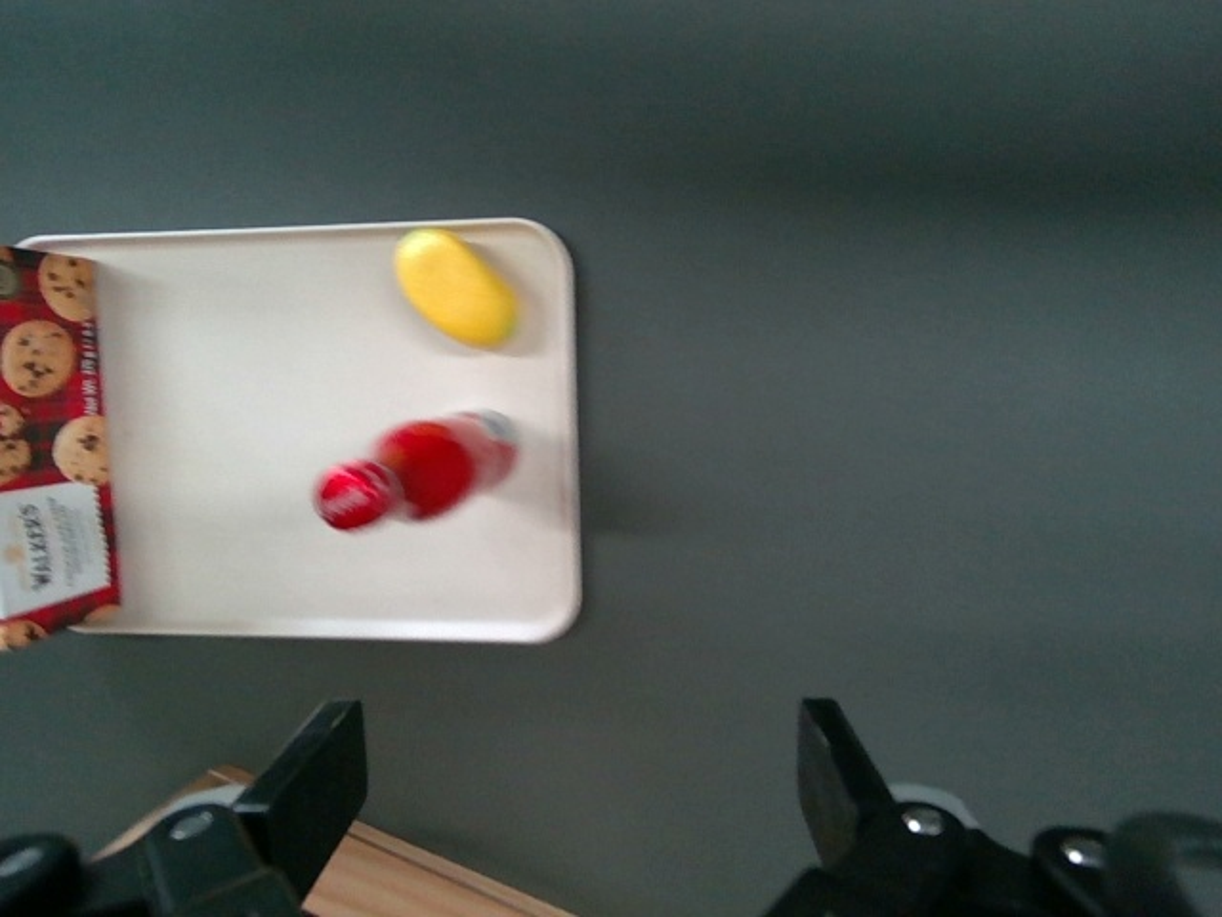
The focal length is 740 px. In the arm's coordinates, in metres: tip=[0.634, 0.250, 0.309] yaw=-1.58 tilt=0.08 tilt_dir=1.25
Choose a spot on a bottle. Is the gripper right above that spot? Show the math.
Bottle: pixel (426, 467)
Where the gripper would land: (644, 491)
Offset right in the picture ≈ -0.090 m
Offset up in the picture ≈ 0.033 m
Picture right, in the arm's axes = (cos(yaw), sin(yaw)) = (cos(-1.58), sin(-1.58)) = (-0.009, -1.000)
Picture up, in the arm's axes = (-sin(yaw), cos(yaw)) = (1.000, -0.009)
Move = offset right * picture right + offset up * picture up = -0.090 * (-0.009, -1.000) + 0.033 * (1.000, -0.009) = (0.034, 0.090) m
New position = tip + move = (0.634, 0.250) + (0.034, 0.090) = (0.668, 0.340) m
Length of the move = sqrt(0.034^2 + 0.090^2) = 0.096 m
Lined up (within 0.02 m)? 0.096 >= 0.02, so no
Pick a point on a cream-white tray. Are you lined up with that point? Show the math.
Cream-white tray: pixel (264, 352)
Where the gripper would land: (644, 491)
Offset right in the picture ≈ -0.246 m
Offset up in the picture ≈ 0.095 m
Picture right, in the arm's axes = (cos(yaw), sin(yaw)) = (cos(-1.58), sin(-1.58)) = (-0.009, -1.000)
Picture up, in the arm's axes = (-sin(yaw), cos(yaw)) = (1.000, -0.009)
Move = offset right * picture right + offset up * picture up = -0.246 * (-0.009, -1.000) + 0.095 * (1.000, -0.009) = (0.097, 0.245) m
New position = tip + move = (0.634, 0.250) + (0.097, 0.245) = (0.731, 0.495) m
Length of the move = sqrt(0.097^2 + 0.245^2) = 0.264 m
Lined up (within 0.02 m)? 0.264 >= 0.02, so no
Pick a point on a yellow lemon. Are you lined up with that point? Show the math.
Yellow lemon: pixel (447, 281)
Where the gripper would land: (644, 491)
Offset right in the picture ≈ -0.106 m
Offset up in the picture ≈ 0.128 m
Picture right, in the arm's axes = (cos(yaw), sin(yaw)) = (cos(-1.58), sin(-1.58)) = (-0.009, -1.000)
Picture up, in the arm's axes = (-sin(yaw), cos(yaw)) = (1.000, -0.009)
Move = offset right * picture right + offset up * picture up = -0.106 * (-0.009, -1.000) + 0.128 * (1.000, -0.009) = (0.129, 0.105) m
New position = tip + move = (0.634, 0.250) + (0.129, 0.105) = (0.763, 0.355) m
Length of the move = sqrt(0.129^2 + 0.105^2) = 0.166 m
Lined up (within 0.02 m)? 0.166 >= 0.02, so no
